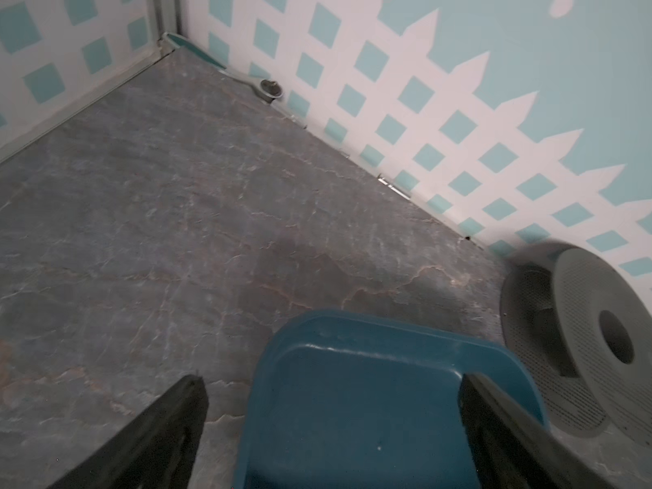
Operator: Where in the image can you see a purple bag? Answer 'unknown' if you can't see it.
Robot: unknown
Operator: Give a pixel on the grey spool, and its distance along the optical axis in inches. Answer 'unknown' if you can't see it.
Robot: [577, 296], 12.1 inches
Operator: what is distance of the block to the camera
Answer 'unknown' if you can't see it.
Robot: unknown
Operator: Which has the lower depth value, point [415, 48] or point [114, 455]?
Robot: Point [114, 455].
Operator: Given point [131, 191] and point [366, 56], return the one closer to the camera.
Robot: Point [131, 191] is closer to the camera.
